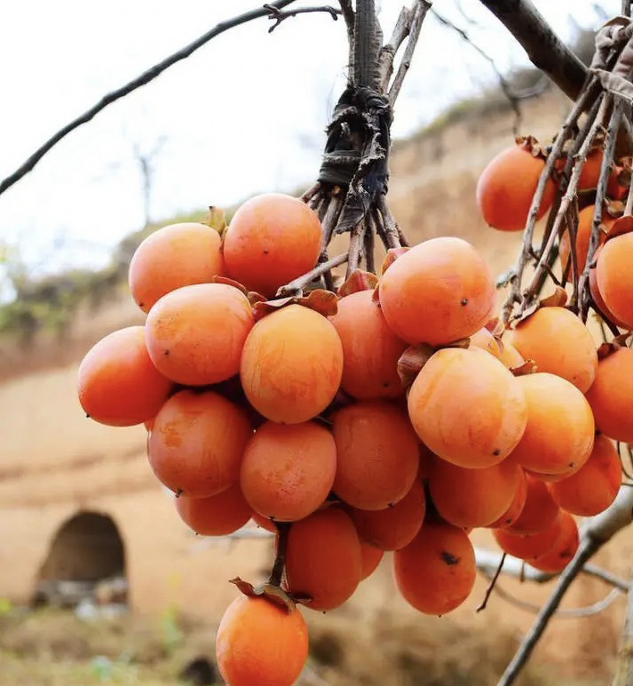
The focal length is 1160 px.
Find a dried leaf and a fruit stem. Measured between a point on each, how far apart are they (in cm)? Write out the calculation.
Dried leaf: pixel (308, 301), depth ~ 60.1 cm
Fruit stem: pixel (280, 553), depth ~ 62.0 cm
Difference in the image plane ~ 13.5 cm
Depth difference = 62.0 - 60.1 = 1.9 cm
Straight-line distance = sqrt(difference in the image plane**2 + depth difference**2) = sqrt(13.5**2 + 1.9**2) = 13.6 cm
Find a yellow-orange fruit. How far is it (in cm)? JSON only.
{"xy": [437, 291], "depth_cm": 57.3}
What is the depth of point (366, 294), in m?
0.621
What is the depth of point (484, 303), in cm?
58.6
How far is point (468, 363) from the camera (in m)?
0.573
